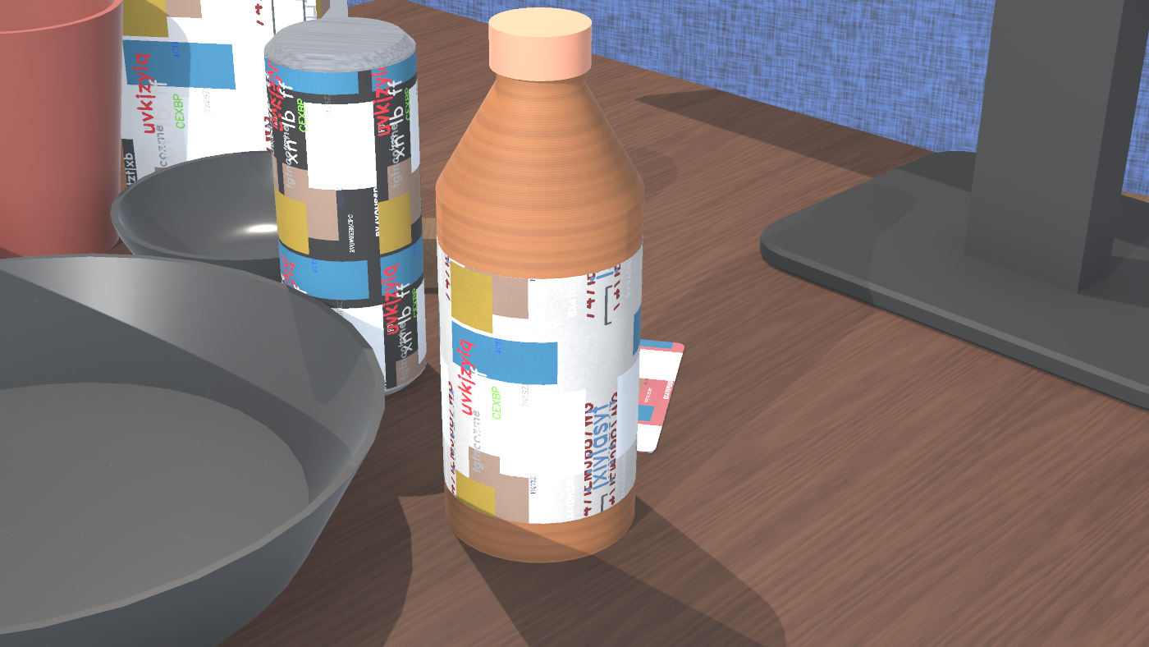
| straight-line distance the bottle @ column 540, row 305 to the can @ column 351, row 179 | 4.8 in |
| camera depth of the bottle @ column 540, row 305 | 19.3 in |
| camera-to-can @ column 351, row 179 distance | 22.9 in |
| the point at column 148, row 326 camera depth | 24.6 in |
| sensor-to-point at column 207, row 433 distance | 23.4 in |
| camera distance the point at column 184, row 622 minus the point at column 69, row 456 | -4.6 in |
